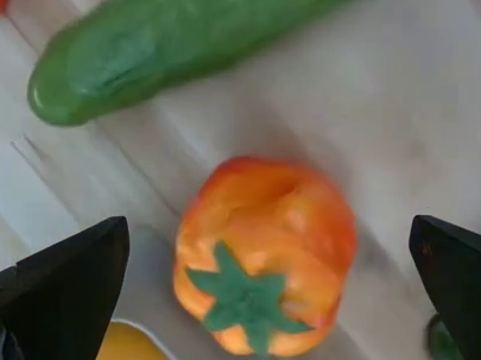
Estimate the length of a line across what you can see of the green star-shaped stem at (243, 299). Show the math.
Physical span ≈ 4.2 cm
Edges: (215, 245), (268, 346)
Span in pixels = sqrt((268 - 215)^2 + (346 - 245)^2) = 114 px
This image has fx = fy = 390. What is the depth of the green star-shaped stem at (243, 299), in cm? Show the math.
Depth = focal length * physical span / span in pixels = 390 * 4.2 / 114 = 14.4 cm
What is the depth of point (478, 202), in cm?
16.4
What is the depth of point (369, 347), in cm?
19.6
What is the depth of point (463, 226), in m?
0.168
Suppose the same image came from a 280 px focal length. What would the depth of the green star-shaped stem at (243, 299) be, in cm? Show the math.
Depth = focal length * physical span / span in pixels = 280 * 4.2 / 114 = 10.3 cm
